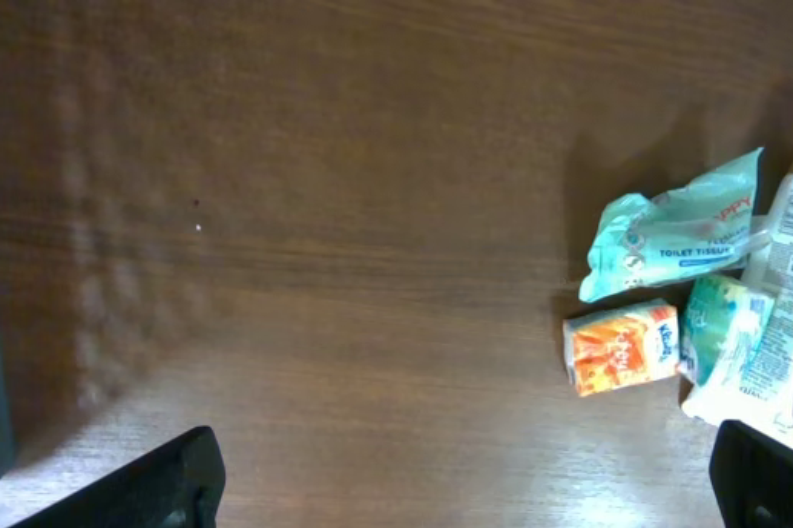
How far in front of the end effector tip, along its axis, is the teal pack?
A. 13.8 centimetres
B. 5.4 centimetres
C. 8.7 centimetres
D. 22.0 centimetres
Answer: D.
